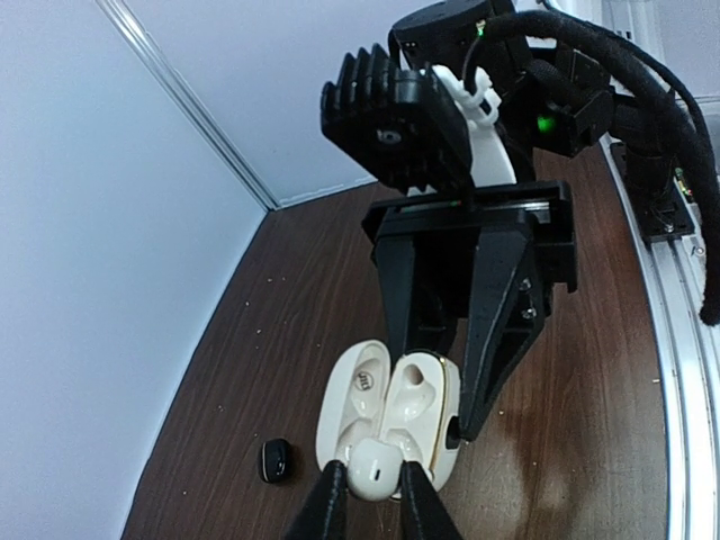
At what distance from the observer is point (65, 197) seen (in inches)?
18.89

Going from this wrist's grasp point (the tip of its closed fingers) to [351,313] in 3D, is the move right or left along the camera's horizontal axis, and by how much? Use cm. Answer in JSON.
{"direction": "left", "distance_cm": 2.6}

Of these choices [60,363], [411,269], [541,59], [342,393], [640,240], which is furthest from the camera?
[60,363]

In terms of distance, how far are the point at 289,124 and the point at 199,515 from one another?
0.709 m

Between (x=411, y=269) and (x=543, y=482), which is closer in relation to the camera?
(x=411, y=269)

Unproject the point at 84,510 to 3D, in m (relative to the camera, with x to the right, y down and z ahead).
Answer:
(-0.459, 0.369, 0.413)

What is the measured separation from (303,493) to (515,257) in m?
0.364

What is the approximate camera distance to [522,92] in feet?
0.627

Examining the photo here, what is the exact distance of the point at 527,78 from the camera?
0.189 metres

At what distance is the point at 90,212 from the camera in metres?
0.520

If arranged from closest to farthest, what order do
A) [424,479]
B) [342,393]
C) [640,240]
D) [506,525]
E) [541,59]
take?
1. [424,479]
2. [342,393]
3. [541,59]
4. [506,525]
5. [640,240]

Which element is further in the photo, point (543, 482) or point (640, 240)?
point (640, 240)

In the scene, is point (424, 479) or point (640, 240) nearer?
point (424, 479)

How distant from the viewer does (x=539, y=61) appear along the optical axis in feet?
0.616

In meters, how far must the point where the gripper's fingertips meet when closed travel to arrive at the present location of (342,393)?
0.034

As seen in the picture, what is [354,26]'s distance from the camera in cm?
52.6

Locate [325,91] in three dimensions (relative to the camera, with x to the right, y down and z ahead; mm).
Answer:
(-13, -55, 100)

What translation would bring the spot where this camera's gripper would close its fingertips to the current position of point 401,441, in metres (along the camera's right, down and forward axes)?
(0.009, -0.001, 0.022)

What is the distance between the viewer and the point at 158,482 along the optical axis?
1.566 feet

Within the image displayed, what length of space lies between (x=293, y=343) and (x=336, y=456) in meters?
0.432

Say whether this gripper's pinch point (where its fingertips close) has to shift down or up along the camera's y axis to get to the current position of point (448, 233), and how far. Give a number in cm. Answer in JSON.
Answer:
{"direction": "up", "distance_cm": 7.3}

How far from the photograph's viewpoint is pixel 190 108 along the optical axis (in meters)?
0.703

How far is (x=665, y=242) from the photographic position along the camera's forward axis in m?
0.340

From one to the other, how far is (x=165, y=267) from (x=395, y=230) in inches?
24.41

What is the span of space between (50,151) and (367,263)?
22.68 inches

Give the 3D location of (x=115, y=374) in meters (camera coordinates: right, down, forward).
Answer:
(-0.426, 0.156, 0.524)

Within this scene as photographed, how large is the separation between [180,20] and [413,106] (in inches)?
29.86
